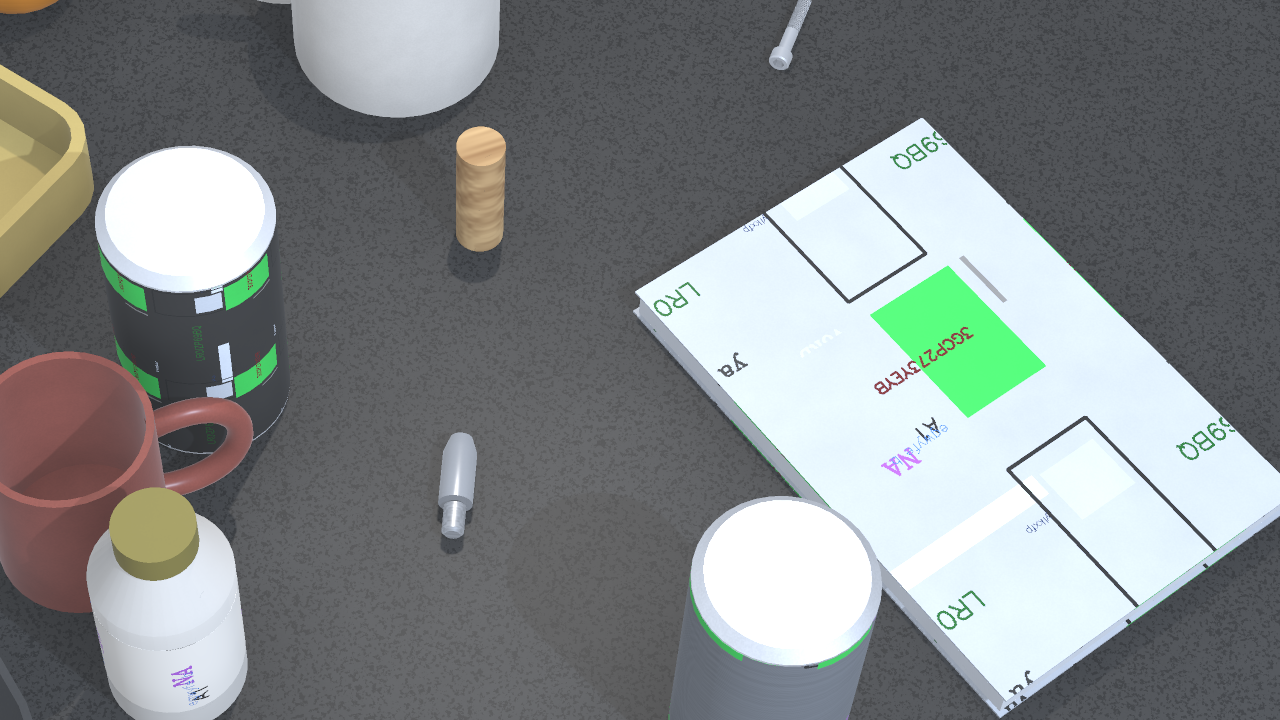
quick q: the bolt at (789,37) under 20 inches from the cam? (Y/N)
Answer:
N
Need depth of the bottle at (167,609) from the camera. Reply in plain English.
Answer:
That's 38.7 inches.
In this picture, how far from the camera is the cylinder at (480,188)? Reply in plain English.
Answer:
Its depth is about 44.9 inches.
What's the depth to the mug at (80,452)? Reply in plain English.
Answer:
Its depth is about 43.2 inches.
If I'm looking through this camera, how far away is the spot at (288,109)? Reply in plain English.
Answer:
The camera is 47.7 inches from the spot at (288,109).
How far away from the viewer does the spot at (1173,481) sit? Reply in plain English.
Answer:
The camera is 44.0 inches from the spot at (1173,481).
